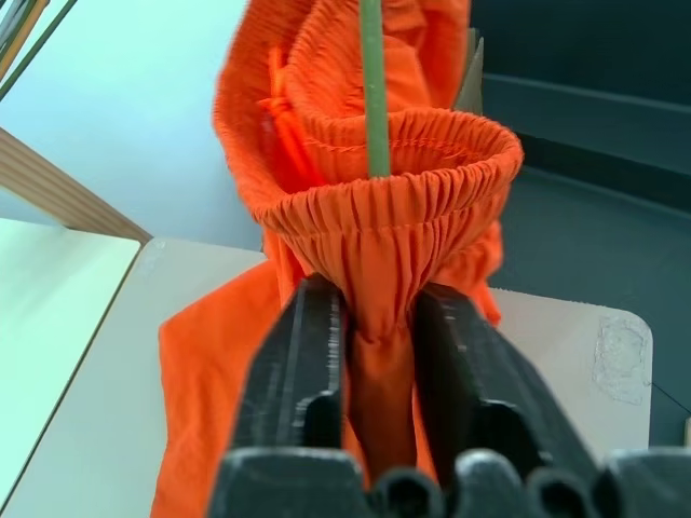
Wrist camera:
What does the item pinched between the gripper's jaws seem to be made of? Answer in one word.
Fabric
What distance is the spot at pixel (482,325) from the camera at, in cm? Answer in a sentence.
Relative to the camera, the spot at pixel (482,325) sits at a depth of 7 cm.
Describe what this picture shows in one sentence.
A black gripper pinches a bright orange piece of cloth with gathered, elastic-looking edges, with a thin green strip in front of it and pale flat panels behind.
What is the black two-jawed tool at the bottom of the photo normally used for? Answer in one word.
Gripping
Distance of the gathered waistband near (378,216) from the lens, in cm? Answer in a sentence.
Along the camera's viewing axis, the gathered waistband near (378,216) is 7 cm out.
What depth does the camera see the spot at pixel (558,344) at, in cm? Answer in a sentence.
Relative to the camera, the spot at pixel (558,344) sits at a depth of 27 cm.
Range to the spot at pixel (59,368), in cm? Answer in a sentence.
In this image, the depth of the spot at pixel (59,368) is roughly 41 cm.
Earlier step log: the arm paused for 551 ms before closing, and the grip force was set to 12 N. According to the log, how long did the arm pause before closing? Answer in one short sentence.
The arm paused for 551 ms.
